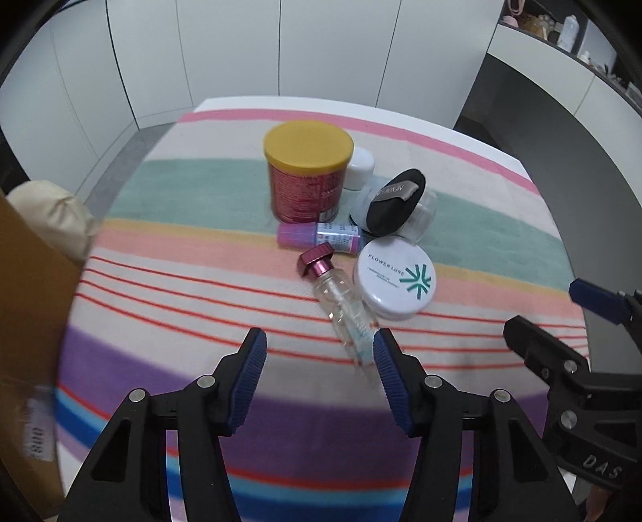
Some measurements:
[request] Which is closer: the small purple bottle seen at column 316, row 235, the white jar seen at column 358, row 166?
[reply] The small purple bottle
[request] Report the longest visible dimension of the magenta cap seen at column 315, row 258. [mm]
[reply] Approximately 25 millimetres
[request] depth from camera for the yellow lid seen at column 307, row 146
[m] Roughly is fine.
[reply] Approximately 0.13 metres
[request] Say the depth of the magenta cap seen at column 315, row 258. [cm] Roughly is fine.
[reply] Approximately 15 centimetres
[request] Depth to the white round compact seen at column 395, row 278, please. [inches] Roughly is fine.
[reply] Approximately 6 inches
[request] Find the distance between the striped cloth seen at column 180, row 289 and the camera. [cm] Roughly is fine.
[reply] Approximately 15 centimetres
